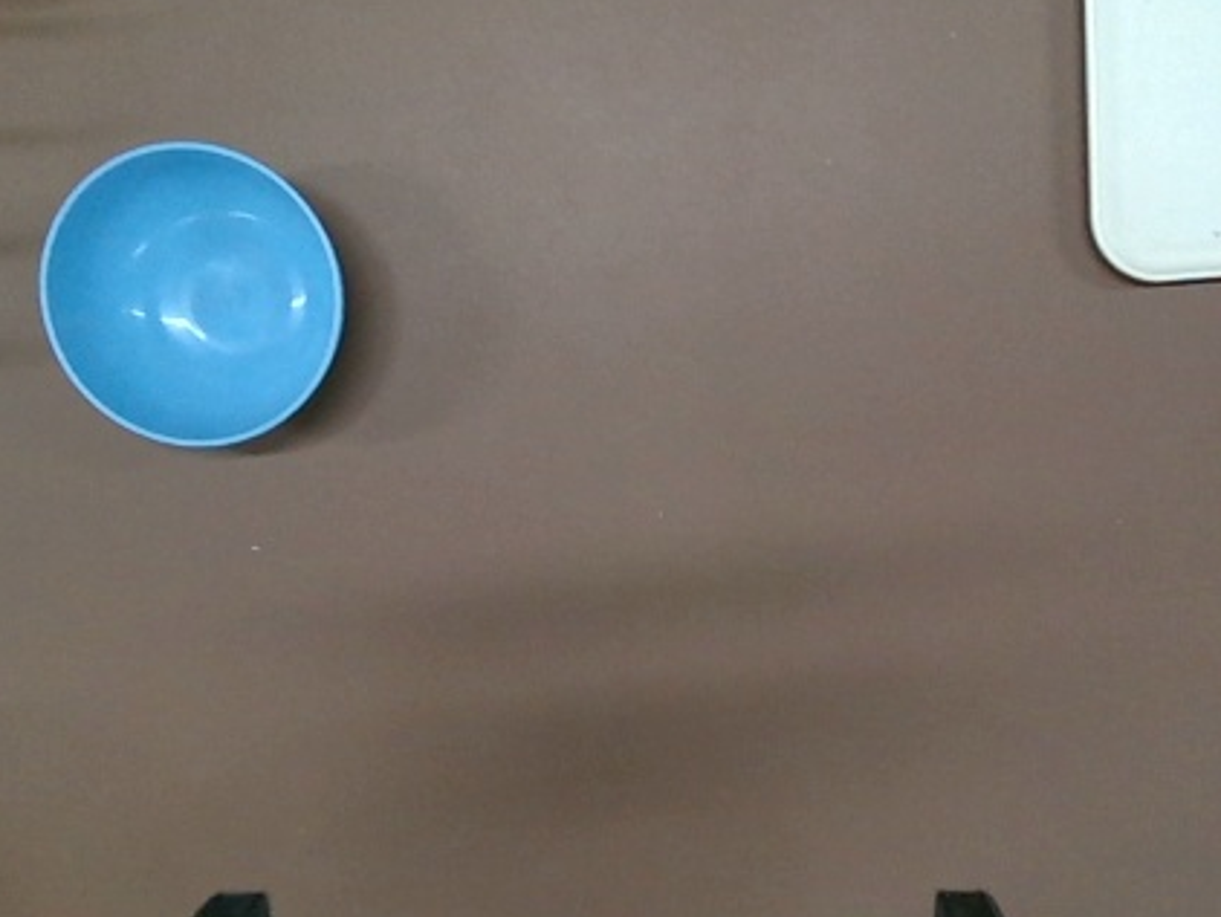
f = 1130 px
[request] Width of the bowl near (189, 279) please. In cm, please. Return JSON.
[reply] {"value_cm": 13.0}
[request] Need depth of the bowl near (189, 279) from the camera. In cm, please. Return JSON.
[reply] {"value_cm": 53.3}
